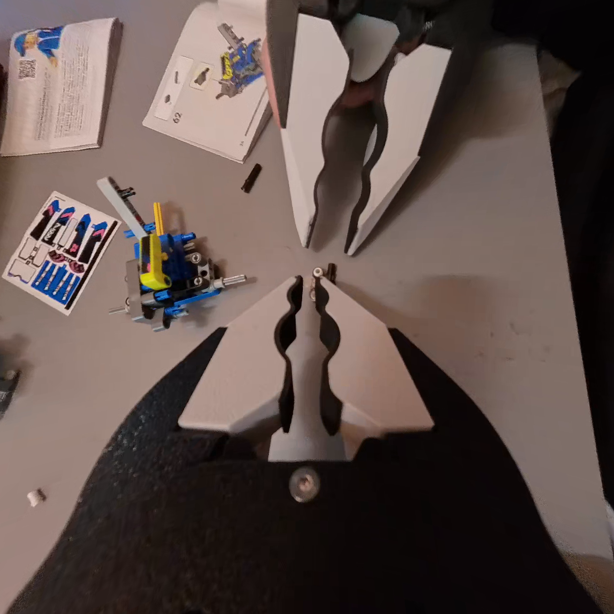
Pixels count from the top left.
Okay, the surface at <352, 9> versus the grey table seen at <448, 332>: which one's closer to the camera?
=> the surface at <352, 9>
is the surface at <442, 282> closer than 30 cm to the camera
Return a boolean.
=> true
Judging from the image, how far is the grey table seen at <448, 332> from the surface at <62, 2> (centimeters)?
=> 48.3 cm
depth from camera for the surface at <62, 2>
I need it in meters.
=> 0.264 m
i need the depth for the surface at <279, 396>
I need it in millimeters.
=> 71 mm
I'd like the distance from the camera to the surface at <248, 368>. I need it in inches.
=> 3.1 in
